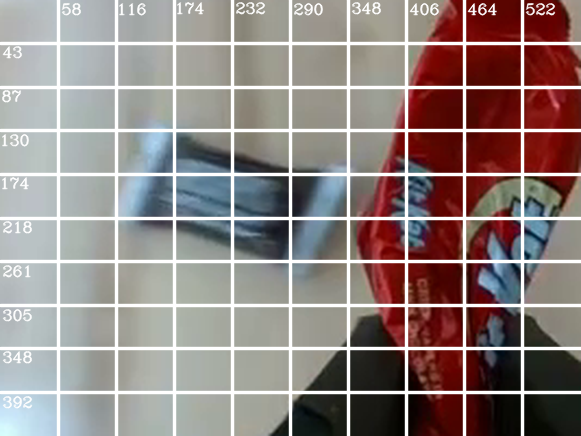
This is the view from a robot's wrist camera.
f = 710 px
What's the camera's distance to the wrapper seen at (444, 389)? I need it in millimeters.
88
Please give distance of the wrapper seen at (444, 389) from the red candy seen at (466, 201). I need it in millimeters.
25
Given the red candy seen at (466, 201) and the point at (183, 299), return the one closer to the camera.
red candy seen at (466, 201)
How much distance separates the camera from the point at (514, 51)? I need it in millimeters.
94
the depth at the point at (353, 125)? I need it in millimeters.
202
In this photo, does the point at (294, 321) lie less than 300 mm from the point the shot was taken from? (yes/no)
yes
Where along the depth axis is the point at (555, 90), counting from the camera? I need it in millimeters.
93
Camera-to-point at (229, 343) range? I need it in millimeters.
202
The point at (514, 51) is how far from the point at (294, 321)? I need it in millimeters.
116
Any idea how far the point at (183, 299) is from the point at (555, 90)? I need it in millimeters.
144
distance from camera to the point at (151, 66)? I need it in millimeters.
246
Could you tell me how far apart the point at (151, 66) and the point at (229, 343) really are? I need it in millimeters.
101
